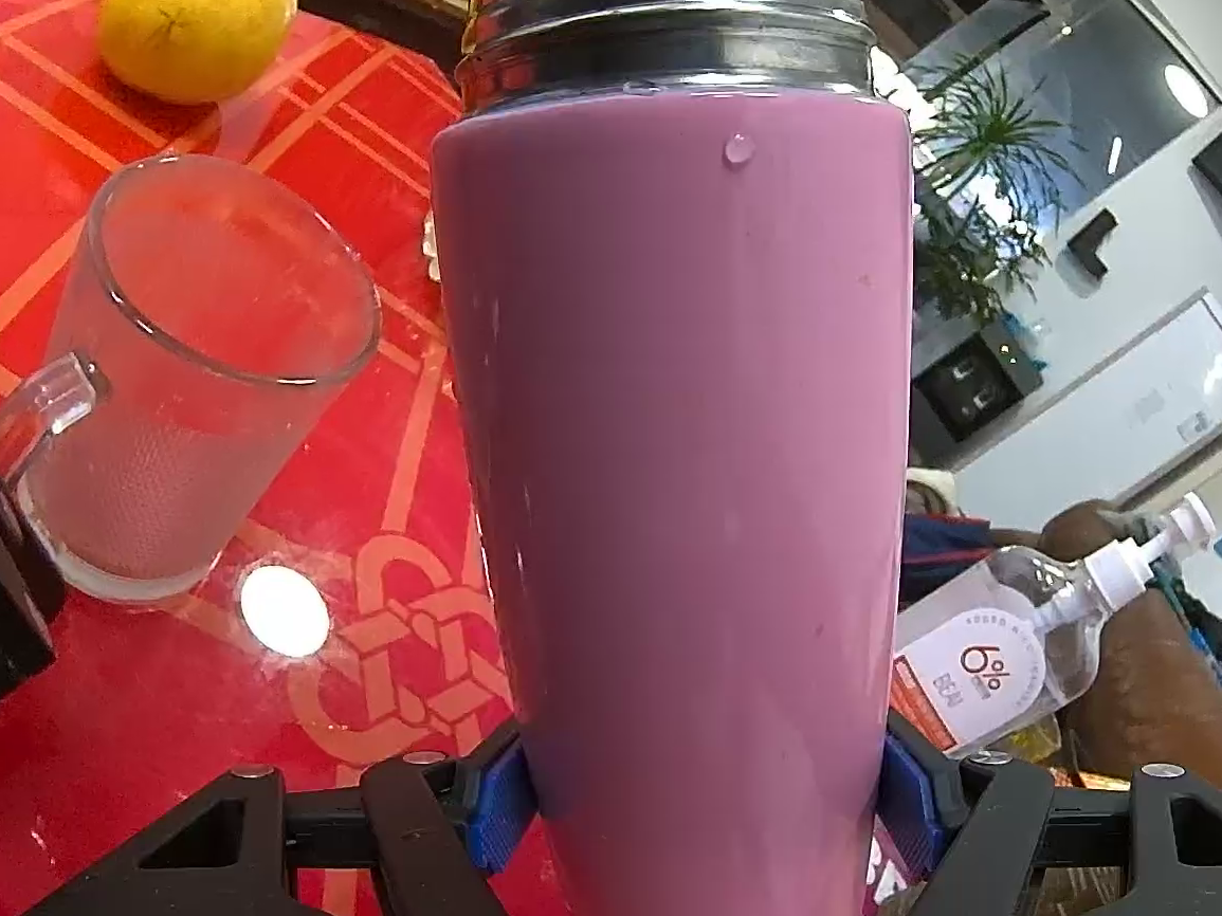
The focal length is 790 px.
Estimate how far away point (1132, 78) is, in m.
2.643
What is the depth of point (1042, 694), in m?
0.318
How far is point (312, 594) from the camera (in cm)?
21.1
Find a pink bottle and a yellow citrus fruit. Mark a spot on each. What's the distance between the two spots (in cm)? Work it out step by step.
Pink bottle: at (675, 183), depth ≈ 6.2 cm
Yellow citrus fruit: at (199, 6), depth ≈ 21.2 cm
Difference across the image ≈ 27.1 cm
Depth difference = 21.2 − 6.2 = 15.0 cm
Distance = √(difference across the image² + depth difference²) = √(27.1² + 15.0²) = 31.0 cm
